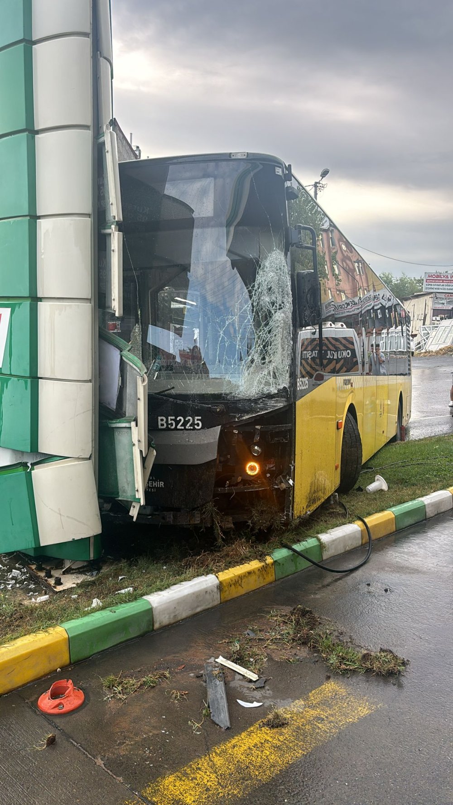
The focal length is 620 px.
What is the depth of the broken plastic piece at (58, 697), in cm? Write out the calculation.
Edge pixels: (38, 699), (84, 699)
Actual span ≈ 25.5 cm
Span in the image = 84 - 38 = 46 px
Distance = focal length * actual span / span in the image = 620 * 25.5 / 46 = 343.7 cm
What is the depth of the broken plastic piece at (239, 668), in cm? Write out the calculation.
Edge pixels: (216, 658), (258, 679)
Actual span ≈ 28.5 cm
Span in the image = sqrt((258 - 216)^2 + (679 - 658)^2) = 47 px
Distance = focal length * actual span / span in the image = 620 * 28.5 / 47 = 376.0 cm
